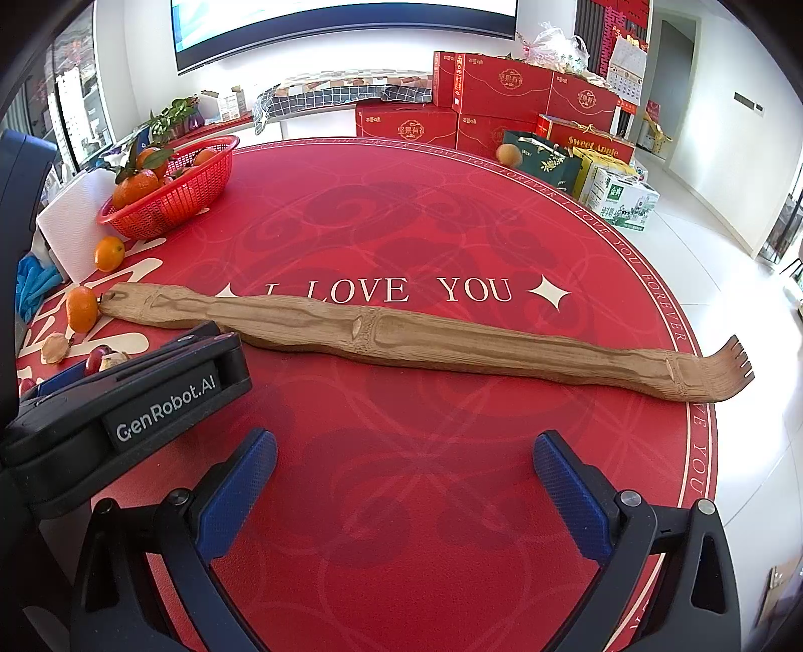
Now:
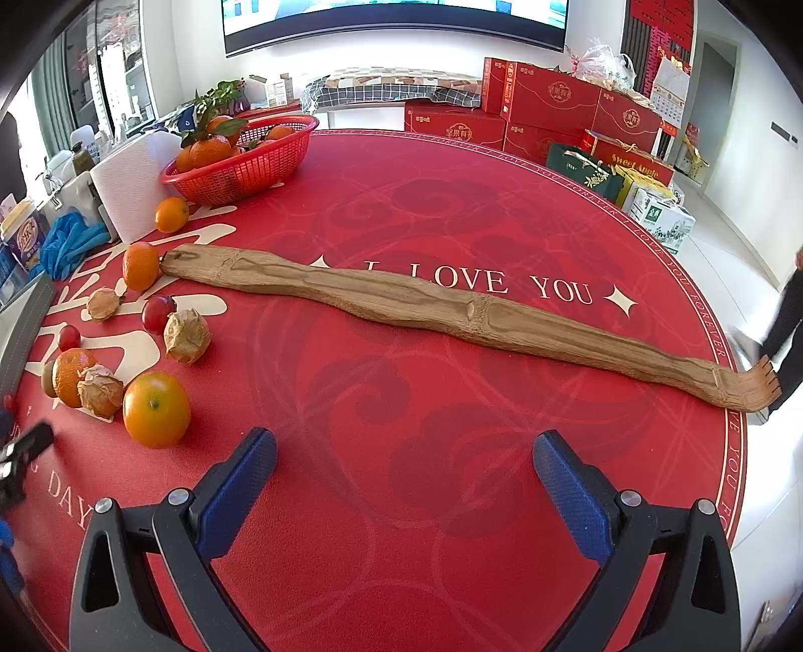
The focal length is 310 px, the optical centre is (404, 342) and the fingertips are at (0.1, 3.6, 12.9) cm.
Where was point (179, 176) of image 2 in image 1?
[112, 215]
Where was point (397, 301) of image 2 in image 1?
[284, 326]
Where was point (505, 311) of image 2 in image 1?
[396, 323]
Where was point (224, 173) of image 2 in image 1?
[148, 208]
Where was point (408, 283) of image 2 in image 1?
[297, 305]
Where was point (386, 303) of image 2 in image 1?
[273, 329]
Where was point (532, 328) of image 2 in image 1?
[425, 340]
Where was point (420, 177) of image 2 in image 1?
[338, 185]
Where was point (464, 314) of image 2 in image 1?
[349, 333]
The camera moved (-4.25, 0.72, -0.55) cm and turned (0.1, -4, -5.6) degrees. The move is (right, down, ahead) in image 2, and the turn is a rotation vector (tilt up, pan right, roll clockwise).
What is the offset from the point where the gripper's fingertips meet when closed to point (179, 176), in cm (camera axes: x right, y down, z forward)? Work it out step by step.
Match in image 1: (112, 215)
Lens distortion: too large to triangulate
Estimated depth ≈ 18.0 cm
Right of the camera ≈ -18.8 cm
Down from the camera ≈ -13.9 cm
From the fingertips = (right, down, depth) - fingertips = (-18.8, -13.9, 18.0) - (0.1, 3.6, 12.9) = (-18.9, -17.5, 5.1) cm
Between the fingers? no
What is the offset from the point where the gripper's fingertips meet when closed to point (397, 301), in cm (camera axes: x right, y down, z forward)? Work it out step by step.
Match in image 1: (284, 326)
Lens distortion: small
Without the rotation = (284, 326) rotated by (-0.1, 4, 5.6) degrees = (310, 317)
Parallax in x = 310 - 397 = -87 px
Pixels from centre = 310 - 404 = -94 px
Depth = (focal length * move right - pixels from centre * move ahead) / parallax = (310 * (-4.25) - (-94) * (-0.55)) / (-87) = (-1317.5 - 51.7) / (-87) = -1369.2 / (-87) = 15.7 cm
Right of the camera = (x - centre x) * depth / focal length = (397 - 404) * 15.7 / 310 = -0.4 cm
Down from the camera = (y - centre y) * depth / focal length = (301 - 342) * 15.7 / 310 = -2.1 cm
From the fingertips = (right, down, depth) - fingertips = (-0.4, -2.1, 15.7) - (0.1, 3.6, 12.9) = (-0.5, -5.7, 2.8) cm
Between the fingers? no
